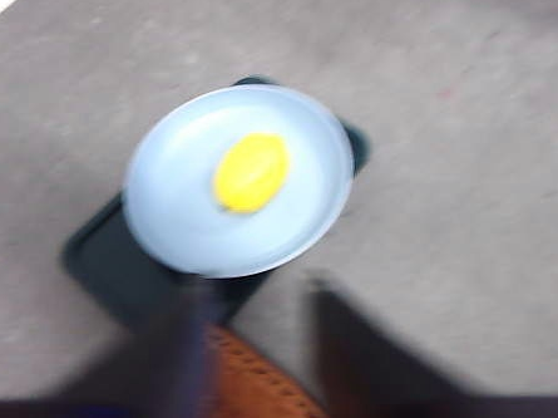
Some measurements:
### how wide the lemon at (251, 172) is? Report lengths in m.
0.056

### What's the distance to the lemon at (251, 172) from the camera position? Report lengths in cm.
48.7

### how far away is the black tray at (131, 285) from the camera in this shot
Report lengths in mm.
490

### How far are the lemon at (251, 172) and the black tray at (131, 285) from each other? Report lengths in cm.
14.2

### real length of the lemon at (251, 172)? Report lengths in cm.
7.9

